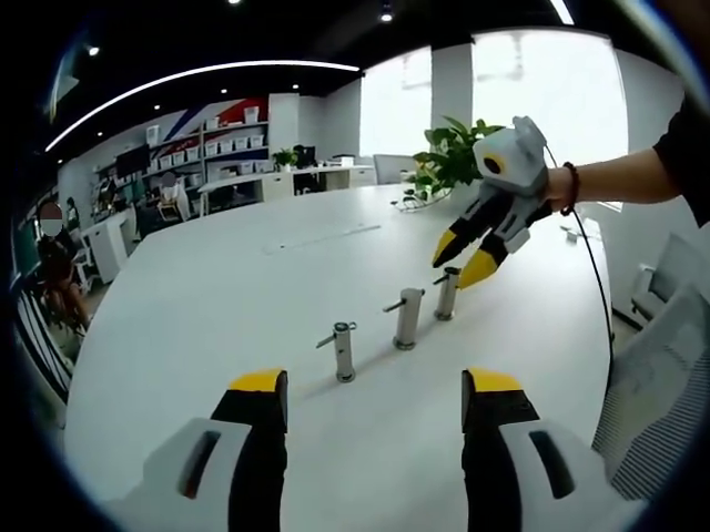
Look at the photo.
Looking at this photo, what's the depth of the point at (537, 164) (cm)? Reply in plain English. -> Along the camera's viewing axis, the point at (537, 164) is 17.3 centimeters out.
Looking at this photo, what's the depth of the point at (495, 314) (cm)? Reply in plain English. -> Along the camera's viewing axis, the point at (495, 314) is 28.4 centimeters out.
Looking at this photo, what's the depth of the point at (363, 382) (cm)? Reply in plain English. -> Along the camera's viewing axis, the point at (363, 382) is 19.8 centimeters out.
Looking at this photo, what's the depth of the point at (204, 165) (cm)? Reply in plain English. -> Along the camera's viewing axis, the point at (204, 165) is 363.4 centimeters out.
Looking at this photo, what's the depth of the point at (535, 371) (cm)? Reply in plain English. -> Along the camera's viewing axis, the point at (535, 371) is 19.1 centimeters out.
